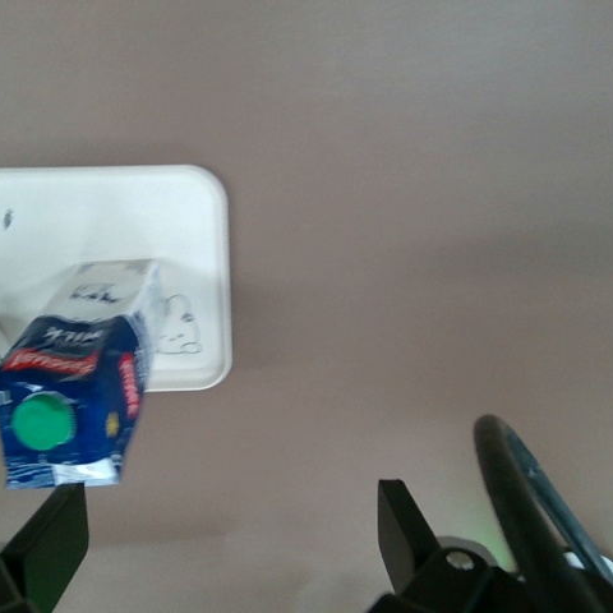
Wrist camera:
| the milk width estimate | 3.8in |
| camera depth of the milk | 10.9in |
